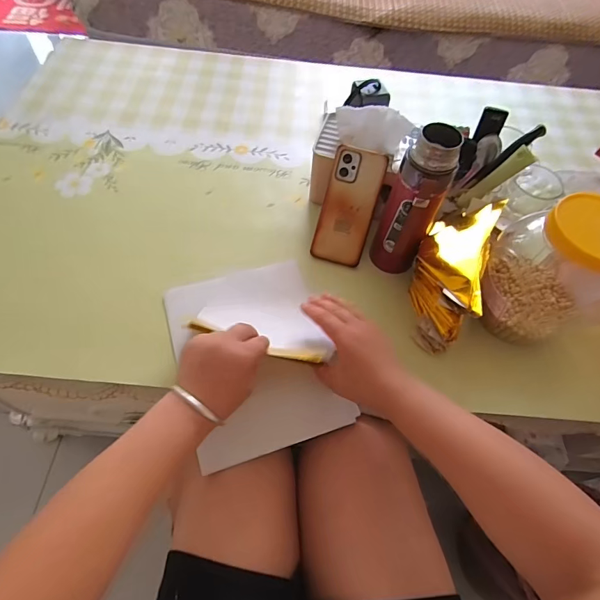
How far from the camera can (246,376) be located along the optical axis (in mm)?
407

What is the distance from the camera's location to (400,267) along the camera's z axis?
0.560 metres

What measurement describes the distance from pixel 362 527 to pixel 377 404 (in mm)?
151

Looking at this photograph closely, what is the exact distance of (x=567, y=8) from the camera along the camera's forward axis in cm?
124.2

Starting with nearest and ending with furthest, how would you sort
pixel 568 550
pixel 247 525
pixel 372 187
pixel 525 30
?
pixel 568 550
pixel 247 525
pixel 372 187
pixel 525 30

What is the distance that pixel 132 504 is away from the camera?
0.347 meters

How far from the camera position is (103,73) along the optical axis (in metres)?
0.820

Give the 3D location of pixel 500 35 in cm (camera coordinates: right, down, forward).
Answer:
(59.9, -79.3, 118.7)

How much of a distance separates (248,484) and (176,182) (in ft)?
1.627

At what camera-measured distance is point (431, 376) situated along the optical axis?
1.907 feet

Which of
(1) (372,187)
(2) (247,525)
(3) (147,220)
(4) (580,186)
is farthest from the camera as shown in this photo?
(4) (580,186)

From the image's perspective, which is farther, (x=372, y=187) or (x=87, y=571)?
(x=372, y=187)

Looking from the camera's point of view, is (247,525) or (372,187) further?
(372,187)

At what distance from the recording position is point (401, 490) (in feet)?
1.509

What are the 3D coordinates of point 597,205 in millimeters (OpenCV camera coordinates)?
(303, -96, 404)

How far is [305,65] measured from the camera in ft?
2.995

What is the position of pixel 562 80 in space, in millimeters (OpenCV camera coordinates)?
(836, -699, 1261)

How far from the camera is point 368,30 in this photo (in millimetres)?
1203

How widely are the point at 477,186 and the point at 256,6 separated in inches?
39.63

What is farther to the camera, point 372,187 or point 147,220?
point 147,220

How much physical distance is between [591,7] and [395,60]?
61.3 cm

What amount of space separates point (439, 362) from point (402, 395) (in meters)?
0.201

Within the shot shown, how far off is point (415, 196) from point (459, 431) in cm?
26.3
